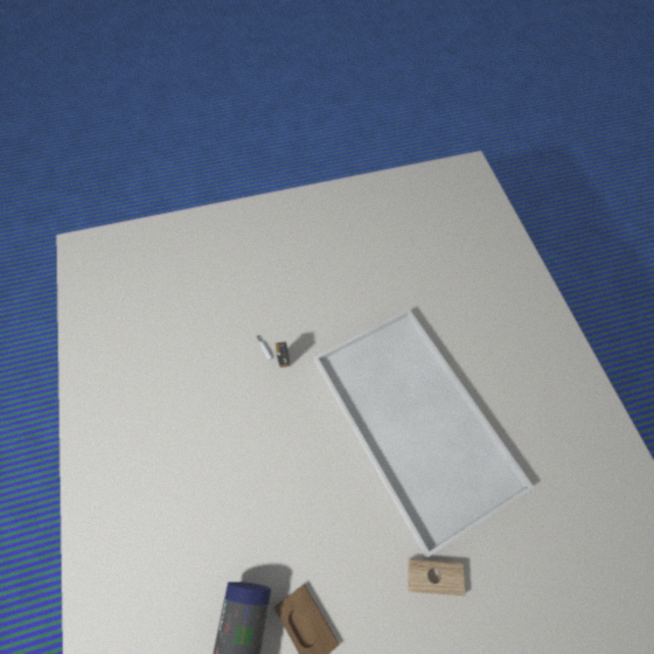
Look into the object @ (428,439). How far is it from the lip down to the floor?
1.7 centimetres
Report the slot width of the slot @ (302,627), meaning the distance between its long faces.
2.2 centimetres
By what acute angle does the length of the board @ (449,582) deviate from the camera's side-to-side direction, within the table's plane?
4 deg
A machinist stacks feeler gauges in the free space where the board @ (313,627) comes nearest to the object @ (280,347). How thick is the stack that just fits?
28.8 centimetres
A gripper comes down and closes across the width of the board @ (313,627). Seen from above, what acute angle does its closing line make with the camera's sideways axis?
36 deg
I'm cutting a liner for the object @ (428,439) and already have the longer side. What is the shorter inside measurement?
16.1 centimetres
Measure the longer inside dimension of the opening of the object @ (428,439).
29.3 centimetres
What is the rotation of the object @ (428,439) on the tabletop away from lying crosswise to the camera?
61 deg
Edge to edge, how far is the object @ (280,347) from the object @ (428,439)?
3.8 centimetres
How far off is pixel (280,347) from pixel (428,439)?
24.6 centimetres
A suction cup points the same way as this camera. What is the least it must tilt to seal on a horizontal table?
25 deg
